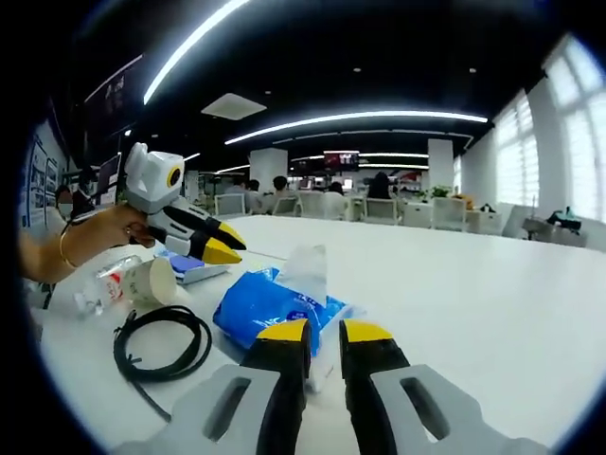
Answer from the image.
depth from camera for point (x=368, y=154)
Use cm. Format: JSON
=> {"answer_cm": 503.3}
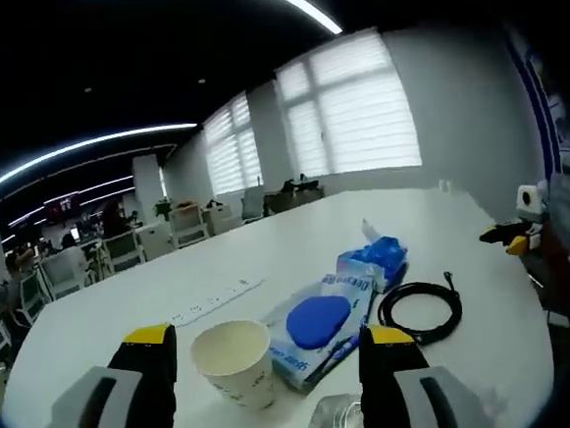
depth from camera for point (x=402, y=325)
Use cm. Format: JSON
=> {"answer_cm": 22.1}
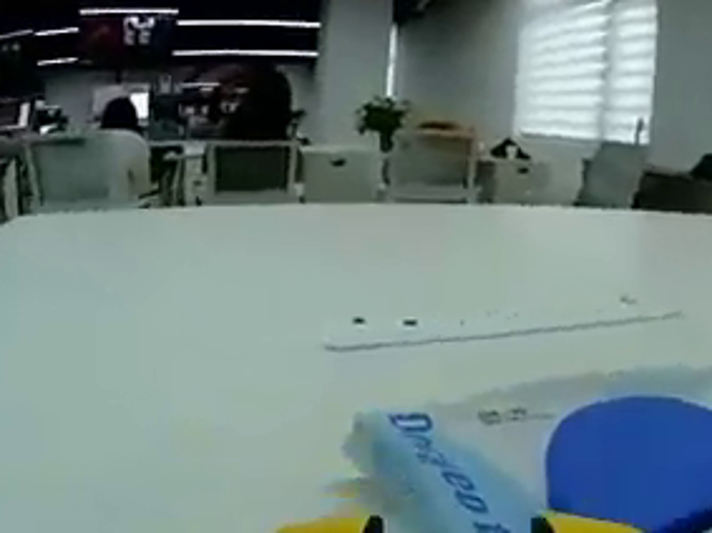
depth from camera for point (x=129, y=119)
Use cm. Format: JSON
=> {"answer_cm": 242.6}
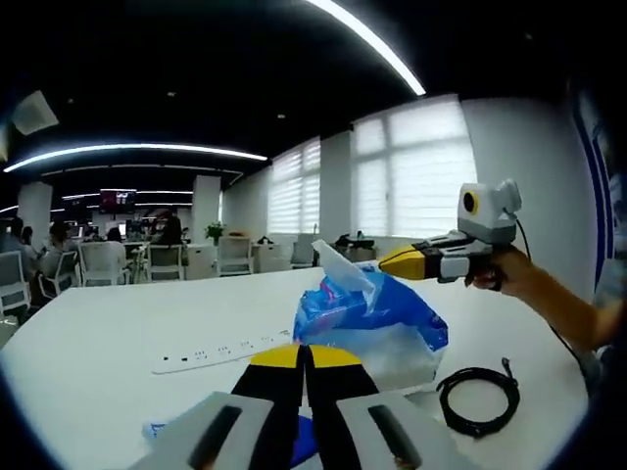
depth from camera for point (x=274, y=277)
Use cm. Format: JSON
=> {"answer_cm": 90.7}
